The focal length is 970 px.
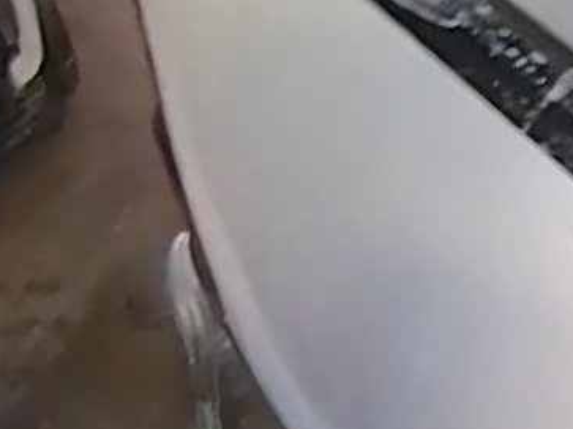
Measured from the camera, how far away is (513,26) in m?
0.37

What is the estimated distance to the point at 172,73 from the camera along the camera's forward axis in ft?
2.26

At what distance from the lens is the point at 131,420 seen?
73.61 inches

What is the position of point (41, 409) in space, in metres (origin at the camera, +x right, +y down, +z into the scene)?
(-0.498, 0.397, 1.960)

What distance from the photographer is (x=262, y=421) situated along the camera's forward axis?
5.762 ft

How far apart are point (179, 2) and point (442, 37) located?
0.945 feet

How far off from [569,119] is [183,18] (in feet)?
1.16

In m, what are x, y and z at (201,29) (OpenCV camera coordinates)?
(-0.053, -0.114, 0.624)

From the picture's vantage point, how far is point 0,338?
207.5 cm

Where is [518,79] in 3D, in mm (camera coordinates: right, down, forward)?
(86, -49, 365)

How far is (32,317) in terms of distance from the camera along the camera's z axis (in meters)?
2.08

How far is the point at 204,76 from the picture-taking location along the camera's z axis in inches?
25.77

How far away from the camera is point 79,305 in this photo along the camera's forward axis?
211.4 cm

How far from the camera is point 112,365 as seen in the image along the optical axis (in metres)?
2.00
